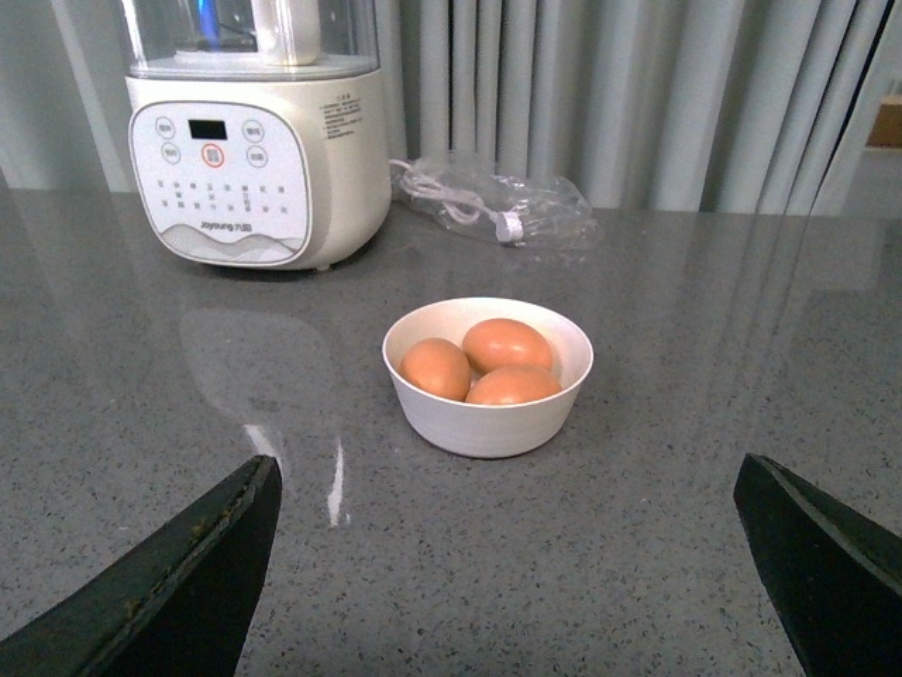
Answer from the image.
Question: What's the approach distance from the fingertips to the white bowl at pixel x=486, y=425? Use millimeters.
Answer: Looking down the gripper's axis, the fingertips are behind the white bowl at pixel x=486, y=425 by 149 millimeters.

Question: With a tolerance of 40 millimeters, is the gripper pointed at the white bowl at pixel x=486, y=425? Answer yes or no.
Answer: No

